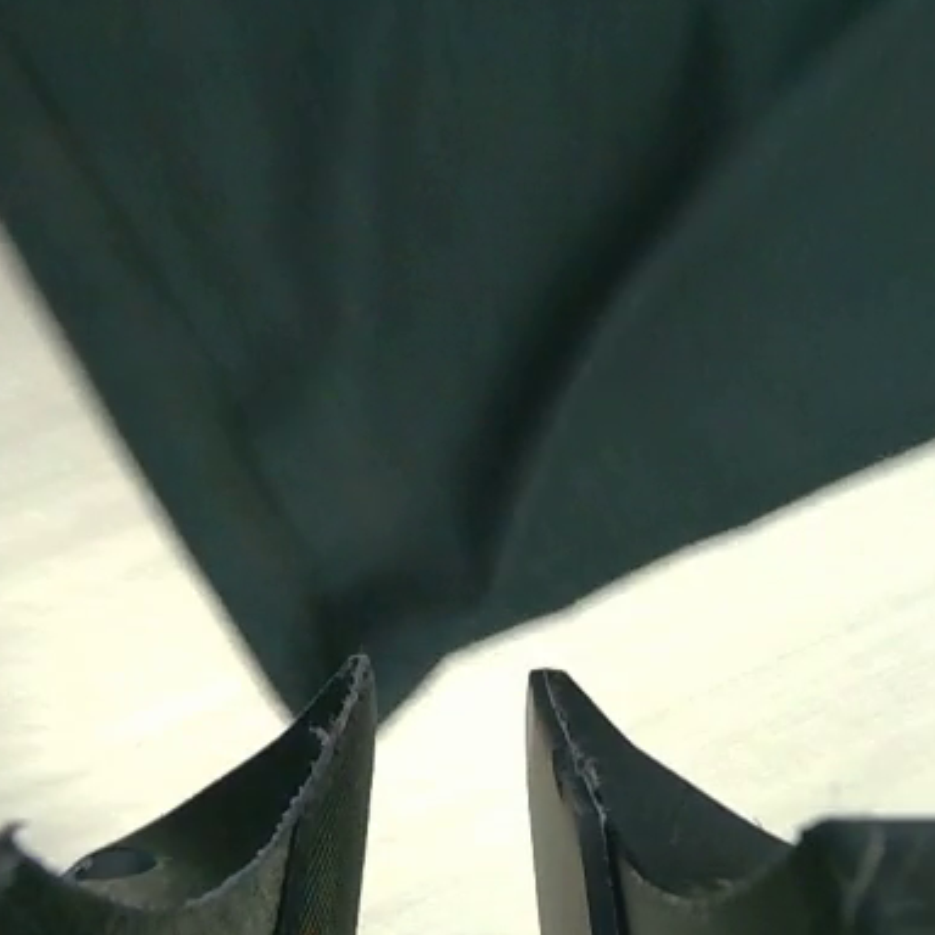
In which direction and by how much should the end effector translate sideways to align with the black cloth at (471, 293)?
right 0.3 centimetres
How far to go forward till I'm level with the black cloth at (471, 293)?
11.4 centimetres
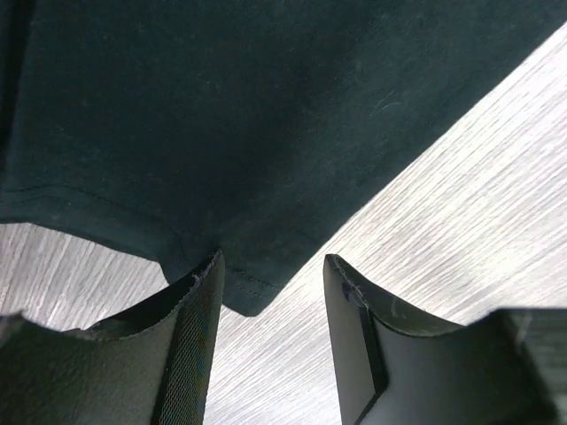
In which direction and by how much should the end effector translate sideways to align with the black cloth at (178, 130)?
left 3.4 centimetres
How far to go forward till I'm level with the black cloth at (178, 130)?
2.1 centimetres
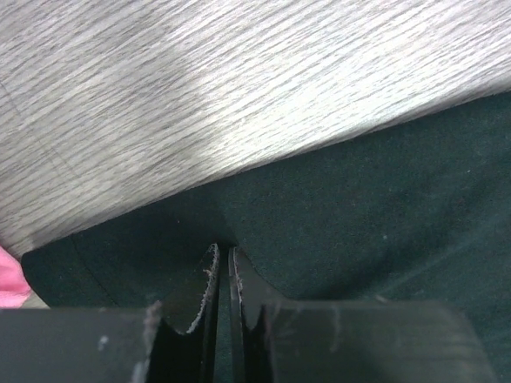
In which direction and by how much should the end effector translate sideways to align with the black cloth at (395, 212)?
right 7.5 centimetres
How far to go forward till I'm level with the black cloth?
1.3 centimetres
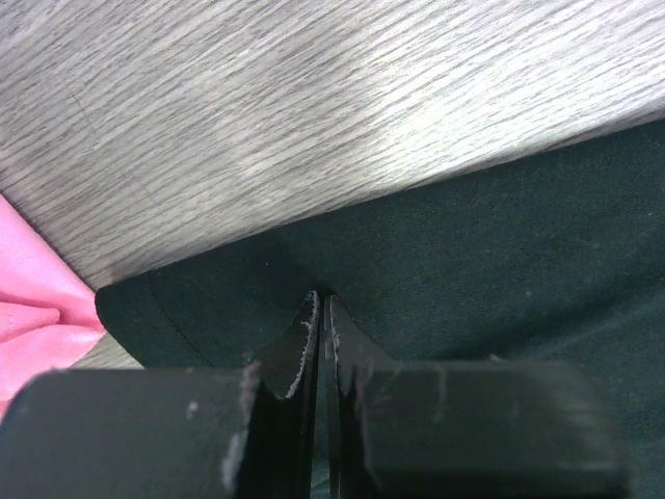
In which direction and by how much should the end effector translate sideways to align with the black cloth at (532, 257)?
right 7.1 centimetres
